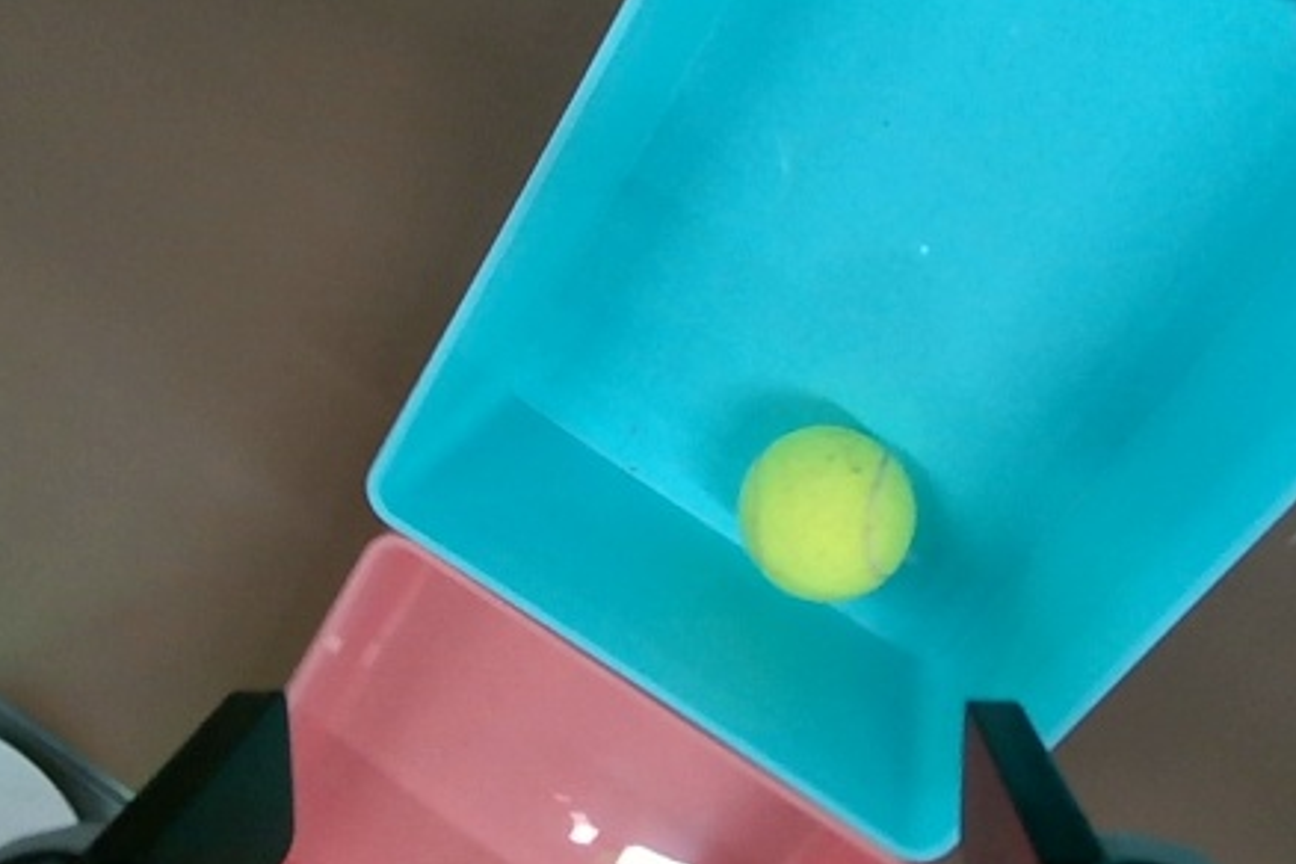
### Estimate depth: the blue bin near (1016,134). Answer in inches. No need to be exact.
about 16 in

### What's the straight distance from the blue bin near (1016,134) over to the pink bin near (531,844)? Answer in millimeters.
about 417 mm

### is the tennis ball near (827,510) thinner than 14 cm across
yep

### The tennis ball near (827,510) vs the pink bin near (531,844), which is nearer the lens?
the tennis ball

